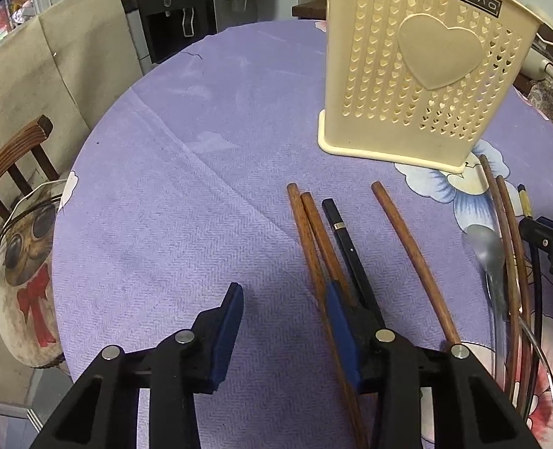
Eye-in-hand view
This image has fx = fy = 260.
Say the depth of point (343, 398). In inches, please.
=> 4.0 inches.
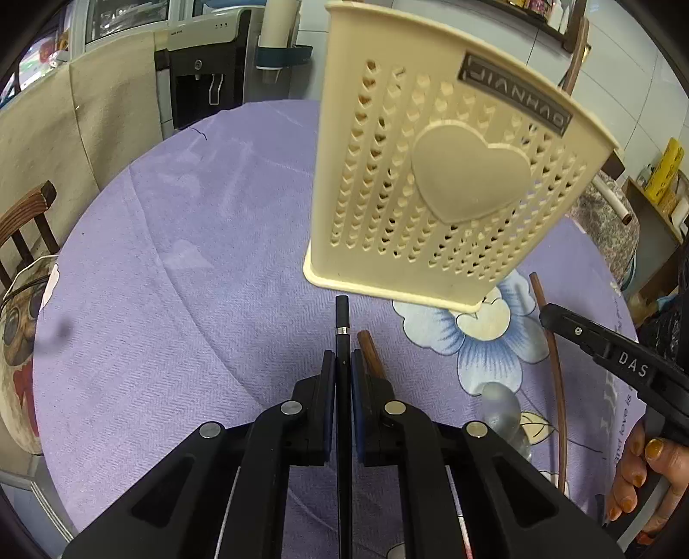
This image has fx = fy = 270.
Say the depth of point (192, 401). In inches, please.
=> 4.4 inches.
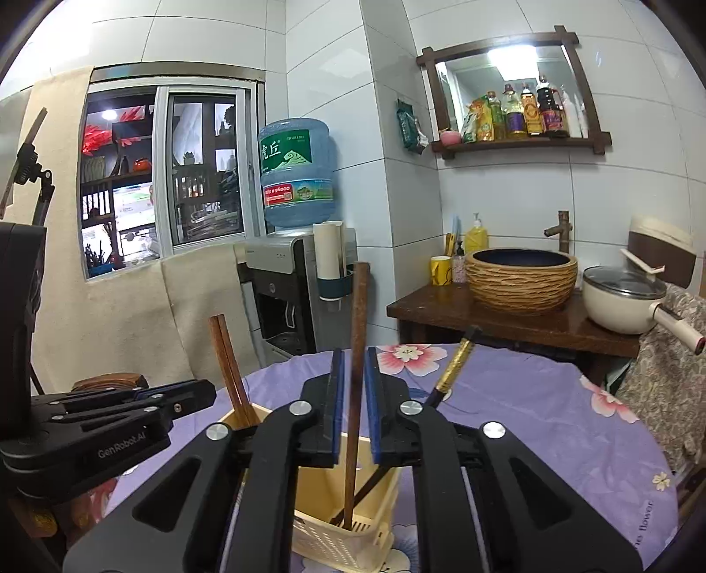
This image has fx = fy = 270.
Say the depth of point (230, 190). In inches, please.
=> 39.8 inches.
